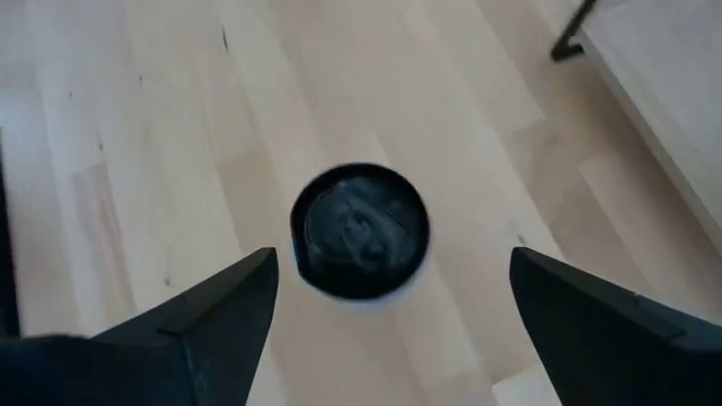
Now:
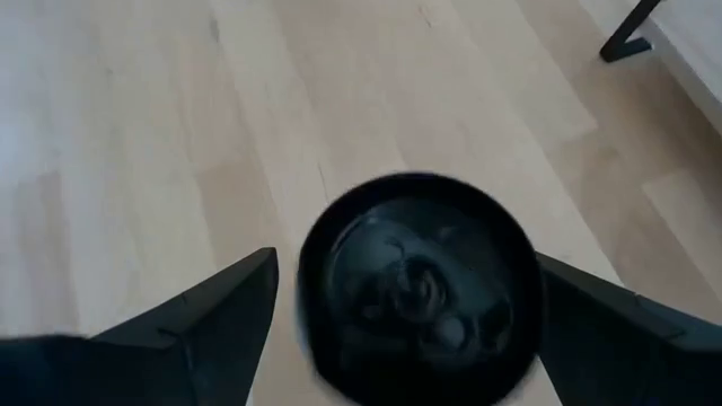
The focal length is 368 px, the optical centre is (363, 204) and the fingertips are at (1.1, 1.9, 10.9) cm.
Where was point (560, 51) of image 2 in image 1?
[516, 50]
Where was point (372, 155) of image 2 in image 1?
[357, 144]
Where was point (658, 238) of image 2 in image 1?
[589, 211]
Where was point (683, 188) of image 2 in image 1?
[612, 169]
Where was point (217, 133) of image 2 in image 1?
[231, 129]
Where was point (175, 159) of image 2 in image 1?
[199, 152]
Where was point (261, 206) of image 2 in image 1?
[270, 190]
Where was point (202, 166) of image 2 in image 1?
[221, 157]
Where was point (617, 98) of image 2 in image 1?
[562, 92]
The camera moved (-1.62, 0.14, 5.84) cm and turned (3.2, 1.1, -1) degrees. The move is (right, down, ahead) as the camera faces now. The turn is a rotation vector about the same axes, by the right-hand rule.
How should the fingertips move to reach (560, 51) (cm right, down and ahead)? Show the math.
Same point in image 1: (516, 50)
Lens distortion: small
Without the rotation = (516, 50) rotated by (-3.2, -1.1, 1) degrees = (507, 77)
Parallax in x = 507 - 560 = -53 px
Pixels from centre = 507 - 363 = 144 px
Depth = (focal length × move right - pixels from centre × move ahead) / parallax = (368 × (-1.62) - 144 × 5.84) / (-53) = (-596.16 - 840.96) / (-53) = -1437.12 / (-53) = 27.1 cm
Right of the camera ≈ 14.6 cm
Down from the camera ≈ -11.5 cm
From the fingertips = (right, down, depth) - fingertips = (14.6, -11.5, 27.1) - (1.1, 1.9, 10.9) = (13.5, -13.4, 16.2) cm
Between the fingers? no
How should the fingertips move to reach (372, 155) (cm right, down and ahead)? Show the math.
Same point in image 1: (357, 144)
Lens distortion: small
Without the rotation = (357, 144) rotated by (-3.2, -1.1, 1) degrees = (351, 165)
Parallax in x = 351 - 372 = -21 px
Pixels from centre = 351 - 363 = -12 px
Depth = (focal length × move right - pixels from centre × move ahead) / parallax = (368 × (-1.62) - (-12) × 5.84) / (-21) = (-596.16 - (-70.08)) / (-21) = -526.08 / (-21) = 25.1 cm
Right of the camera = (x - centre x) × depth / focal length = (372 - 363) × 25.1 / 368 = 0.6 cm
Down from the camera = (y - centre y) × depth / focal length = (155 - 204) × 25.1 / 368 = -3.3 cm
From the fingertips = (right, down, depth) - fingertips = (0.6, -3.3, 25.1) - (1.1, 1.9, 10.9) = (-0.5, -5.2, 14.2) cm
Between the fingers? no
